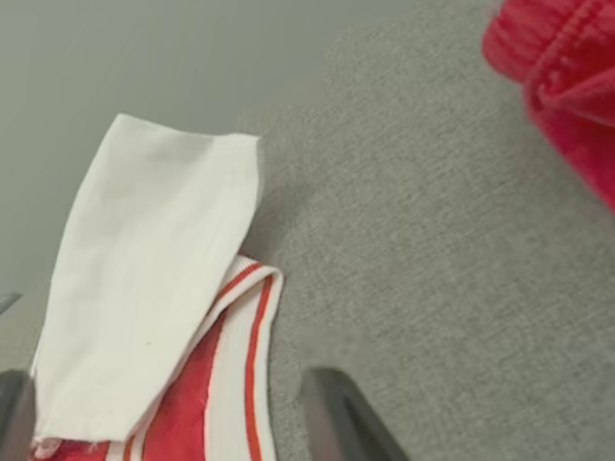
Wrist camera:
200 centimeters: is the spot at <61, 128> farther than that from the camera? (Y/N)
N.

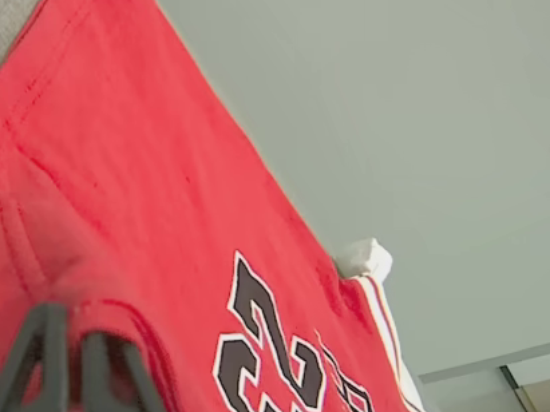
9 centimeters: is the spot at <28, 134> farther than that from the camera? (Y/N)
Y.

